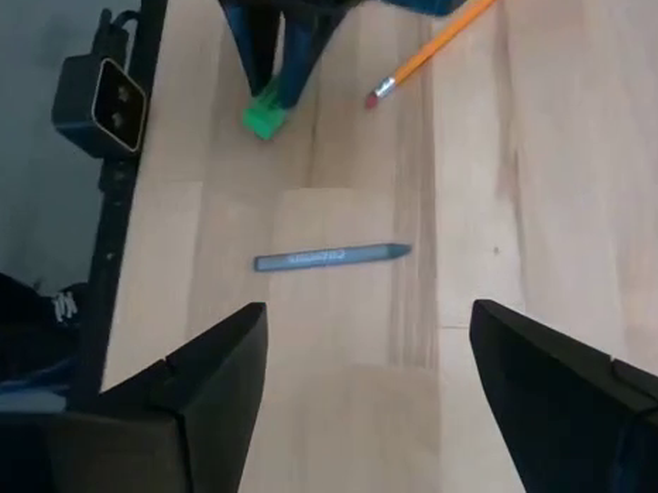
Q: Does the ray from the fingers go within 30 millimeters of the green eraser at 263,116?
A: no
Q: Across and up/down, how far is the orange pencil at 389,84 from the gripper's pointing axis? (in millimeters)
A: It's 29 millimeters right and 48 millimeters up.
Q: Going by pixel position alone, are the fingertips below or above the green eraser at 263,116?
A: The fingertips appear below the green eraser at 263,116 in the 2D image.
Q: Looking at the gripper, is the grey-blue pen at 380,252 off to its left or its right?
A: My answer: right.
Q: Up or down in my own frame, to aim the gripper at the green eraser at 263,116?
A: Move the gripper up.
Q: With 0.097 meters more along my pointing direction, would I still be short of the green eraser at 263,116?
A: yes
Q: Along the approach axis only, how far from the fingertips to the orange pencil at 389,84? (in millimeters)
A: Roughly 198 millimeters ahead of the tips.
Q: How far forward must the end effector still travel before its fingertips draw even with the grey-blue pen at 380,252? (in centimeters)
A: Something like 13.9 centimeters.
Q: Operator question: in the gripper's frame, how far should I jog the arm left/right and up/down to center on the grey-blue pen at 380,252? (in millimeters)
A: Shift 21 millimeters right and 39 millimeters down.
